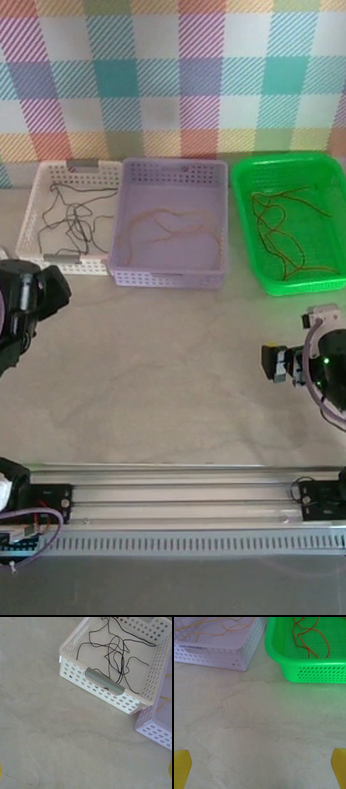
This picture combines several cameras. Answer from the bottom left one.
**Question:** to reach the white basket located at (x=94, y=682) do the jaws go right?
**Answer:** yes

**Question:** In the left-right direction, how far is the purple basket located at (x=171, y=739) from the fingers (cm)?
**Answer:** 17.0 cm to the right

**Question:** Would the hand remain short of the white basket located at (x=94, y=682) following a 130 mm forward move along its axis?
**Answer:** yes

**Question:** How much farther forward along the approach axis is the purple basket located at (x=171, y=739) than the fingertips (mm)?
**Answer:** 189 mm

